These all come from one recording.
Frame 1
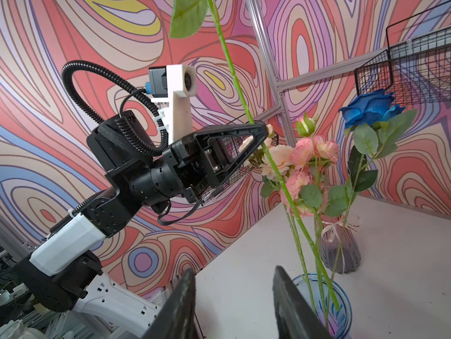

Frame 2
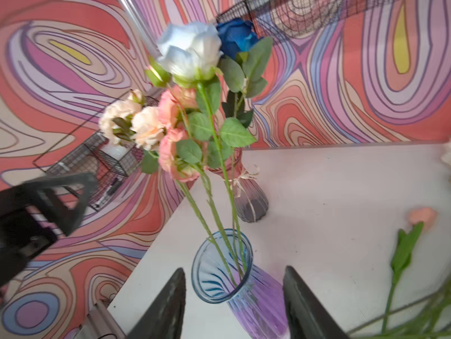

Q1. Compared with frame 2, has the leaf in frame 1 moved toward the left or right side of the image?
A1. right

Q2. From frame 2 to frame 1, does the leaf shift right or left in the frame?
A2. right

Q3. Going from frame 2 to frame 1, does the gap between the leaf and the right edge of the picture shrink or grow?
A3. shrink

